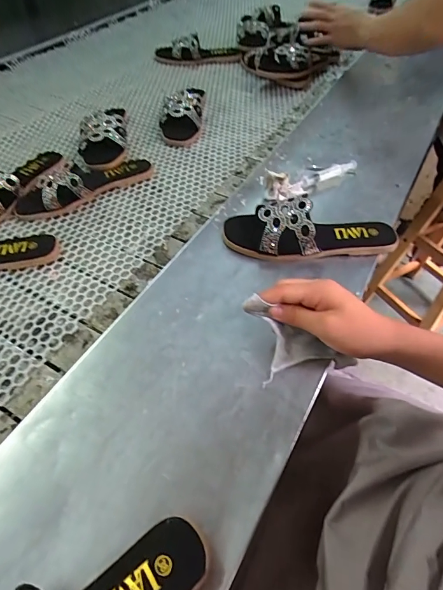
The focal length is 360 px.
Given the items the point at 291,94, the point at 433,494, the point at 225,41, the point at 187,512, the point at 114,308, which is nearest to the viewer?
the point at 187,512

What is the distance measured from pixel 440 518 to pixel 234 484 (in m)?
0.199

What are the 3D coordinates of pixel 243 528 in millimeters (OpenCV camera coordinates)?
(19, 200, 307)

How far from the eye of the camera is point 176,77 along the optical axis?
95.2 centimetres

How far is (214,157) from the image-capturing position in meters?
0.710

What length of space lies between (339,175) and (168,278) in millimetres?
358

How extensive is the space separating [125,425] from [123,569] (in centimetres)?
11.8

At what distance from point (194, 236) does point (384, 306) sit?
101.5 centimetres

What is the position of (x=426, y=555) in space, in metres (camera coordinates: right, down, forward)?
(0.182, 0.232, 0.319)

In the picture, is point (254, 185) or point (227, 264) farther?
point (254, 185)

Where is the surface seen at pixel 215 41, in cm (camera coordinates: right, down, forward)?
(-2.0, -83.3, 117.5)

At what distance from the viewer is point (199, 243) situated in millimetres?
512

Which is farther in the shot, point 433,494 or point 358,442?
point 358,442

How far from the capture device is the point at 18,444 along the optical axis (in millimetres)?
345

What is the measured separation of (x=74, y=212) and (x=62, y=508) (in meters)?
0.454

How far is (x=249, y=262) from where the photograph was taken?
50.5 cm

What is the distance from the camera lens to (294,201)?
486 millimetres

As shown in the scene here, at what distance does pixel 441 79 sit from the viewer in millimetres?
830

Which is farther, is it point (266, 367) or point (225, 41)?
point (225, 41)

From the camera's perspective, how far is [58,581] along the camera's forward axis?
0.928 feet

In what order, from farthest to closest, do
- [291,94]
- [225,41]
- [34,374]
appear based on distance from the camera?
[225,41]
[291,94]
[34,374]

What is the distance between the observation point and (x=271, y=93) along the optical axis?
2.888ft

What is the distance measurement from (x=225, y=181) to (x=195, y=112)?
0.199 metres
